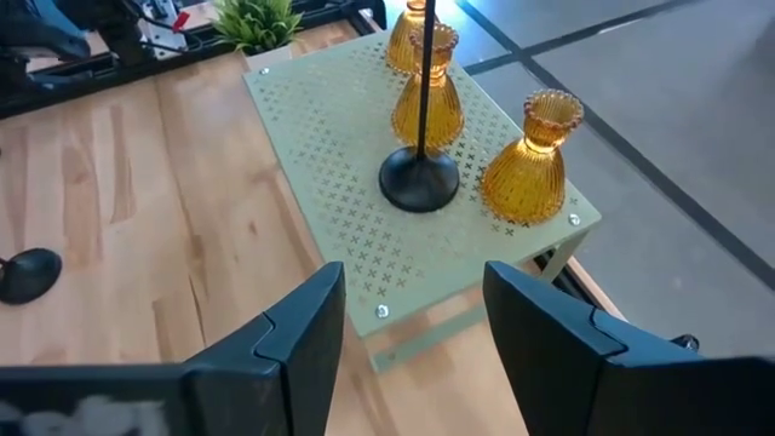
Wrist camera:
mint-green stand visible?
yes
